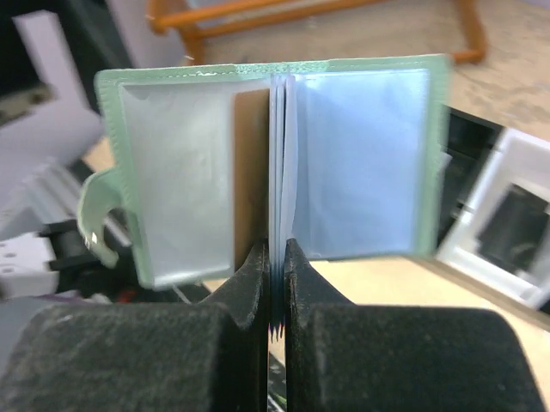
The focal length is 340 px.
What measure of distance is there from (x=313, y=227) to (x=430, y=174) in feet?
0.198

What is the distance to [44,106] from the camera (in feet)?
1.880

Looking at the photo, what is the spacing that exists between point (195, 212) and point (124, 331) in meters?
0.122

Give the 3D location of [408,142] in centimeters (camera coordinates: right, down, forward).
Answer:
(6.0, -3.2, 15.7)

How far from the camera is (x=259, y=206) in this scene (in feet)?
0.462

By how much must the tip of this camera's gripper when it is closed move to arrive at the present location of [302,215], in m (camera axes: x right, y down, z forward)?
(0.011, -0.013, 0.007)

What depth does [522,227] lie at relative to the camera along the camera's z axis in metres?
0.443

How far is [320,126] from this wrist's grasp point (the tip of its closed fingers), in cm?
5.6

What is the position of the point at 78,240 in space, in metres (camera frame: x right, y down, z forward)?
(-0.251, 0.038, 0.415)

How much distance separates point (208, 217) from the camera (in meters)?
0.154

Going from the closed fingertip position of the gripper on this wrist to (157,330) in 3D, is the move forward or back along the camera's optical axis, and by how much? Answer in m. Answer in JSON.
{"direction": "back", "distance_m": 0.116}

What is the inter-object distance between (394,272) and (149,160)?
1.297 feet

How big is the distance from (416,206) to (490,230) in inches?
14.27

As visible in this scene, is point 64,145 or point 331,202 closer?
point 331,202

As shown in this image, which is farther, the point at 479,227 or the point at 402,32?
the point at 402,32

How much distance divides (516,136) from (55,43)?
0.681 m

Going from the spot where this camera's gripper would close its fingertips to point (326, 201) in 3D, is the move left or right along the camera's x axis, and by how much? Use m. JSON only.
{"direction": "right", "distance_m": 0.022}

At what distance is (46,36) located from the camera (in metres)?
0.516

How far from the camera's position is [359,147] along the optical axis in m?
0.155

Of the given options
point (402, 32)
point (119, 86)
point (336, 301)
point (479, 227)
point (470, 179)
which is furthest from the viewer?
point (402, 32)

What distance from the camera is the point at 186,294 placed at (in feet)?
1.676

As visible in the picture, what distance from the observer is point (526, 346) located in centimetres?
40.1

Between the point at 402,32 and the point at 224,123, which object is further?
the point at 402,32

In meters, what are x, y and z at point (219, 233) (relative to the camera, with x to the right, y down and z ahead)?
(-0.028, 0.011, 0.157)

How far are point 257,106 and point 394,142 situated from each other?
68 mm

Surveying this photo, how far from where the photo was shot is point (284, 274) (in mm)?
107

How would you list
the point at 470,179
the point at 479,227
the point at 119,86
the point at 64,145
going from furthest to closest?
the point at 64,145, the point at 479,227, the point at 470,179, the point at 119,86
